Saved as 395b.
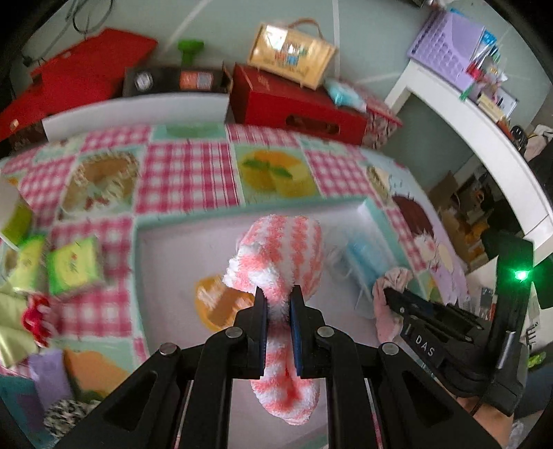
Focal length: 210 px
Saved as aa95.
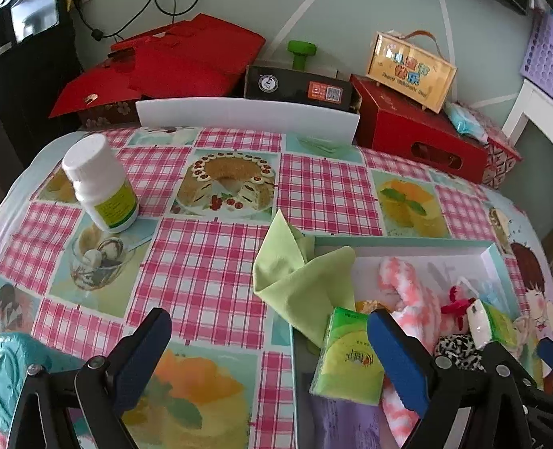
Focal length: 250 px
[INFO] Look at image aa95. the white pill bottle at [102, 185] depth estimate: 18.2 cm.
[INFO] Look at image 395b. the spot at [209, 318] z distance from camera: 15.1 cm.
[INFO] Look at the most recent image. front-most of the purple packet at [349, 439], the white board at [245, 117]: The purple packet.
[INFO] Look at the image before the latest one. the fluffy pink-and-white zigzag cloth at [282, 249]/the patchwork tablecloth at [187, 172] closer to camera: The fluffy pink-and-white zigzag cloth.
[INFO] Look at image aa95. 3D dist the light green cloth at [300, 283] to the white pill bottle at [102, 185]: 19.2 cm.
